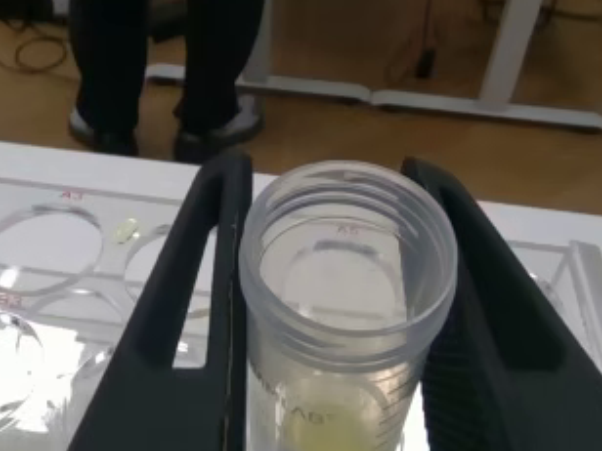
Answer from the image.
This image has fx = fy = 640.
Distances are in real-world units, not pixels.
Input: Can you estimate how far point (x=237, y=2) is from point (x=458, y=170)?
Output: Around 63.3 centimetres.
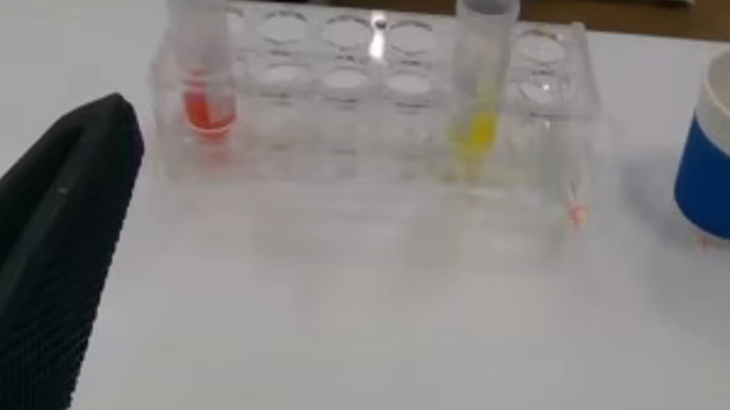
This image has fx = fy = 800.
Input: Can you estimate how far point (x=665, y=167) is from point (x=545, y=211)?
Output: Around 9.0 centimetres.
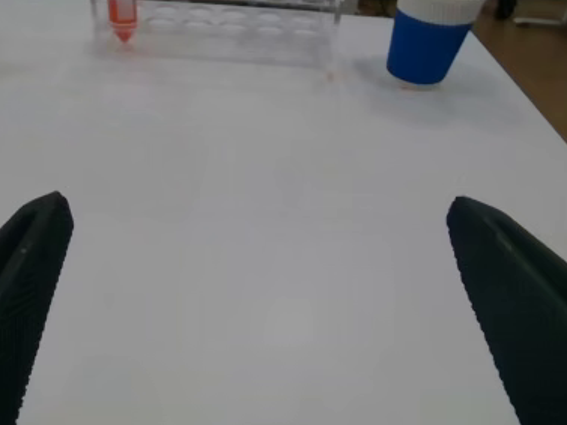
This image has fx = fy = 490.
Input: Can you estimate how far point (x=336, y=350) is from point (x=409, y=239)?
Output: Around 11.0 centimetres.
